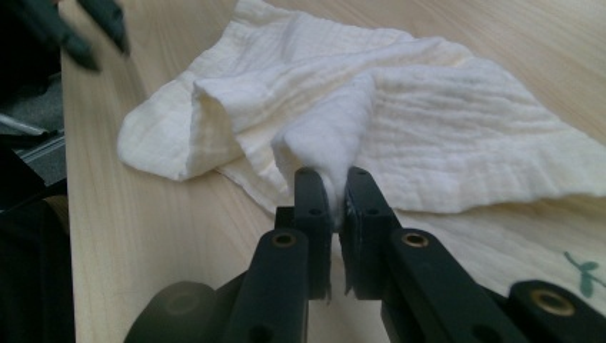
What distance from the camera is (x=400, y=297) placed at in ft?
0.218

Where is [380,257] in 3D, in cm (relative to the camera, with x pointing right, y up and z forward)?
(1.9, -2.1, 7.5)

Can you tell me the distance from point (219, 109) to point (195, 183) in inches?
1.89

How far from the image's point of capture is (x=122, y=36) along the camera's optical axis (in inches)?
6.15

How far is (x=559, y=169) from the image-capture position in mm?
102

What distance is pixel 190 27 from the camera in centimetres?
25.9

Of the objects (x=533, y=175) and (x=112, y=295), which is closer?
(x=533, y=175)

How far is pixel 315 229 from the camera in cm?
7.5

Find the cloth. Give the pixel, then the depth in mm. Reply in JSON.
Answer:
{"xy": [430, 120], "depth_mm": 134}

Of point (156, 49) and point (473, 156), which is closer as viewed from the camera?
point (473, 156)

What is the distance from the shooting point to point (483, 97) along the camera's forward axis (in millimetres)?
128

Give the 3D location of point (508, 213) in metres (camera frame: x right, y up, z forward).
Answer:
(0.089, -0.018, 0.133)

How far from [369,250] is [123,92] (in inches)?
8.85

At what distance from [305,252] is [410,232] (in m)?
0.026

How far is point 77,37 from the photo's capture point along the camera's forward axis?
14.3cm

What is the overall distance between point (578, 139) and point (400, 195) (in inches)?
2.48

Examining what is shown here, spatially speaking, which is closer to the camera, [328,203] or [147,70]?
[328,203]

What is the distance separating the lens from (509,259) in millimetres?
125
